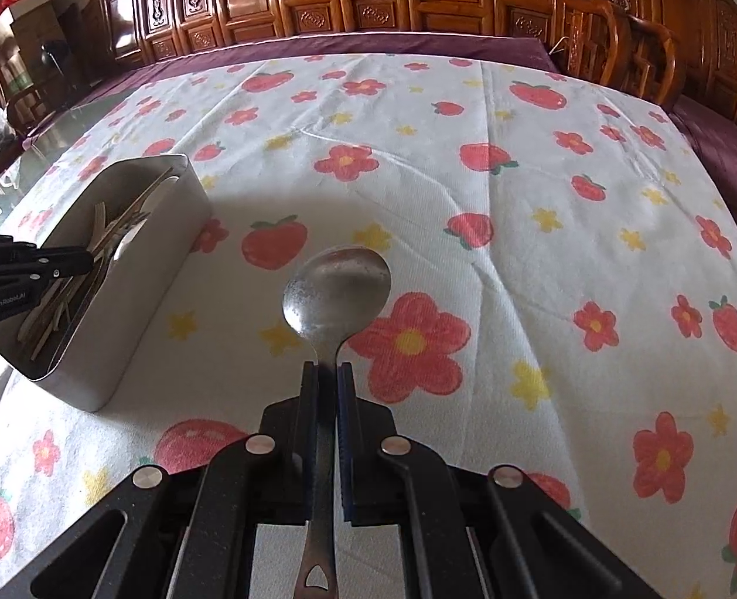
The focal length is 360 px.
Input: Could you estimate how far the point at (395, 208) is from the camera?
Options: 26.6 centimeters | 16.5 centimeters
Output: 26.6 centimeters
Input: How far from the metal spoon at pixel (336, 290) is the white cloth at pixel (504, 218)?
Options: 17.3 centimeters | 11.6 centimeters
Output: 17.3 centimeters
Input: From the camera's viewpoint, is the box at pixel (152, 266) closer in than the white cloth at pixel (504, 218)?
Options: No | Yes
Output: Yes
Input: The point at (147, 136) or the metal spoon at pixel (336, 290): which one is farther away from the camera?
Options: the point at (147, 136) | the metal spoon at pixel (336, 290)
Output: the point at (147, 136)
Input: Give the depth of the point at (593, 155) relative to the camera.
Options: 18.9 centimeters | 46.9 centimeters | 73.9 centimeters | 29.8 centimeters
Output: 29.8 centimeters
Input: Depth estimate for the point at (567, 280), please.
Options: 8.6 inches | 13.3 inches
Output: 8.6 inches
